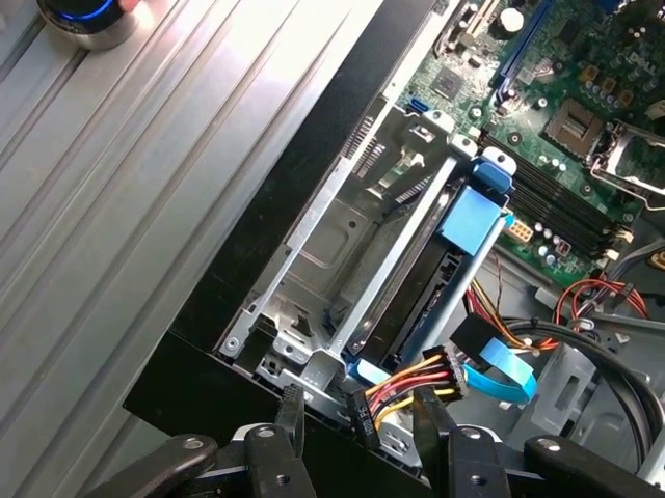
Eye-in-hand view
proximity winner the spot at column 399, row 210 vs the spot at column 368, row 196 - The spot at column 399, row 210
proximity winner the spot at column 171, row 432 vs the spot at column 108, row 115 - The spot at column 171, row 432
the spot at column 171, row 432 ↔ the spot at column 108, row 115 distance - 27.8 cm
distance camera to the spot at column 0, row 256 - 31.9 cm
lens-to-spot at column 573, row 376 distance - 29.6 cm
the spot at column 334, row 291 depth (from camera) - 33.9 cm
